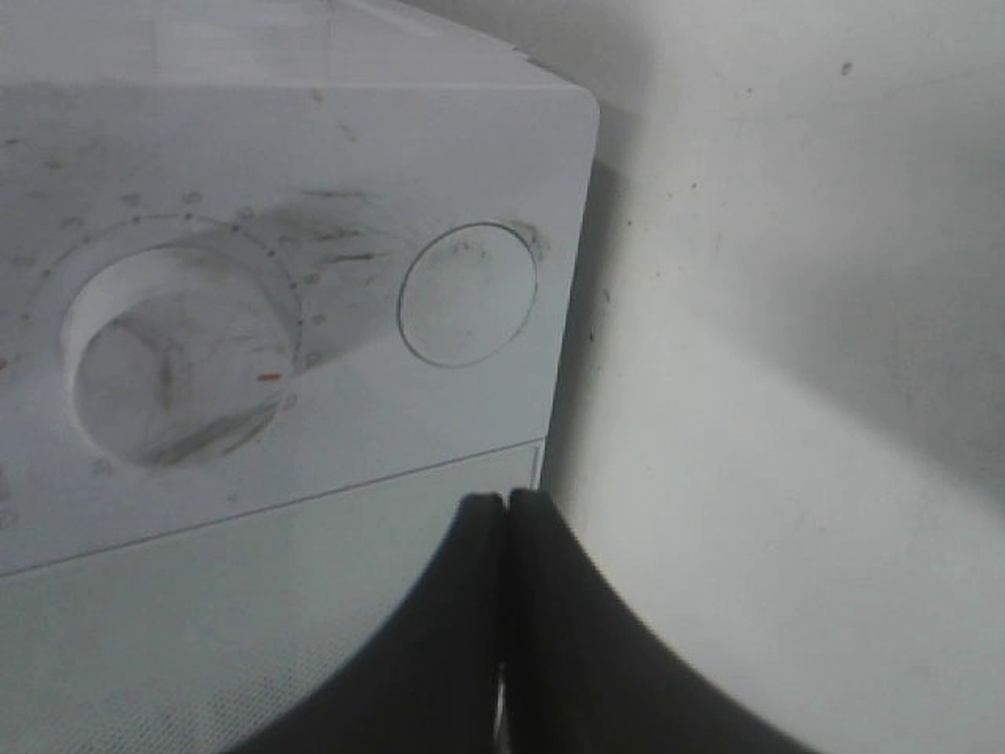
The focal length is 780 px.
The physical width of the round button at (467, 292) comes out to 3.5 cm.
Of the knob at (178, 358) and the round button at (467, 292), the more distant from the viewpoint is the round button.
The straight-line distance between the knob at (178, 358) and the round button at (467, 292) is 6.6 cm.
